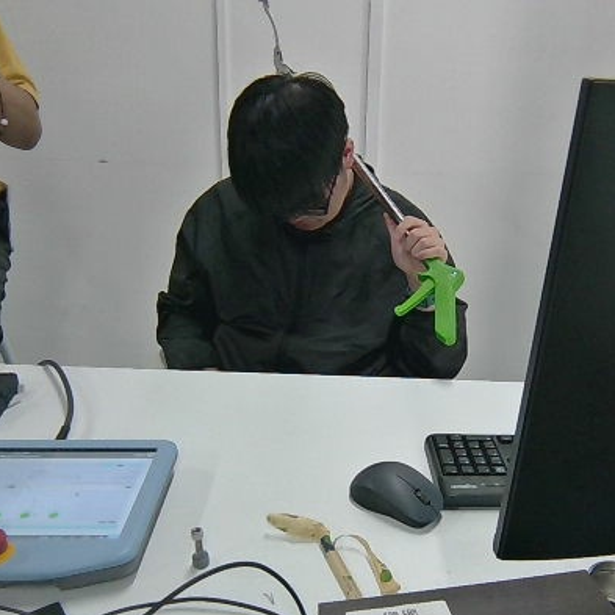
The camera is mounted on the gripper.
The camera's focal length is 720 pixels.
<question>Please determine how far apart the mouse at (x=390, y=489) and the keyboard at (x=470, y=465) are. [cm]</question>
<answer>They're about 12 cm apart.</answer>
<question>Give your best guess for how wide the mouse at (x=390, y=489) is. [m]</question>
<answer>0.06 m</answer>
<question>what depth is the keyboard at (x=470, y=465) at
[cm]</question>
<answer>It's roughly 84 cm from the lens.</answer>
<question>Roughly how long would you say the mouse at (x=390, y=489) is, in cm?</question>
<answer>Around 10 cm long.</answer>
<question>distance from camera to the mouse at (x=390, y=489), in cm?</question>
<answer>The mouse at (x=390, y=489) sits about 77 cm away.</answer>
